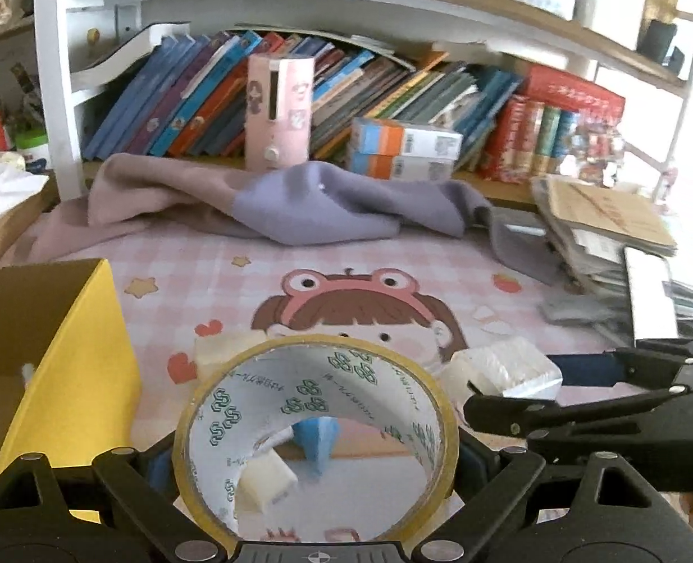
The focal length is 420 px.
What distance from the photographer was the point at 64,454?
6.26 inches

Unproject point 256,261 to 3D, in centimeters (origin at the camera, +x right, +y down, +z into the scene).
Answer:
(-9.5, -2.2, 44.0)

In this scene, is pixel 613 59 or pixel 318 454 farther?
pixel 613 59

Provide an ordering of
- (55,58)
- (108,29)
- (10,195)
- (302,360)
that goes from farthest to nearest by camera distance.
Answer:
1. (108,29)
2. (55,58)
3. (10,195)
4. (302,360)

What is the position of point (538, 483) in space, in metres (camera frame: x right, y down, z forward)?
(0.043, 0.043, 0.077)

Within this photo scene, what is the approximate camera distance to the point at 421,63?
0.546 m

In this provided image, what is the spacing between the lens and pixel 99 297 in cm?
21.3

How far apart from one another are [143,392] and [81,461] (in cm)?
11.0

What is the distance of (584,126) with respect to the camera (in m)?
0.544

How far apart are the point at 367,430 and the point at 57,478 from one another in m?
0.239

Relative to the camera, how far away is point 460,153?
615 millimetres

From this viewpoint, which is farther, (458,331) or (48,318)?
(458,331)

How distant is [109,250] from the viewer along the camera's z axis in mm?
431

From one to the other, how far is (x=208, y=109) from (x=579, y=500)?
0.605 meters

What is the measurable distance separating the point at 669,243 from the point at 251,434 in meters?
0.524

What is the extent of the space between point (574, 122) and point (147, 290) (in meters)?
0.639

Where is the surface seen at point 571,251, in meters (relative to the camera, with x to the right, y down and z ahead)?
(0.267, -0.041, 0.445)

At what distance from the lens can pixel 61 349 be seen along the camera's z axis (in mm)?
167

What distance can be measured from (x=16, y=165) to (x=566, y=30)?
0.717 m

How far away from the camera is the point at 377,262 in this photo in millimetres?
466

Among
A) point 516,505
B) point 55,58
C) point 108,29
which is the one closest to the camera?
point 516,505

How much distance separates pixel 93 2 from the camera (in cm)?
42.0

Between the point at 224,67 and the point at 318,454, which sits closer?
the point at 318,454
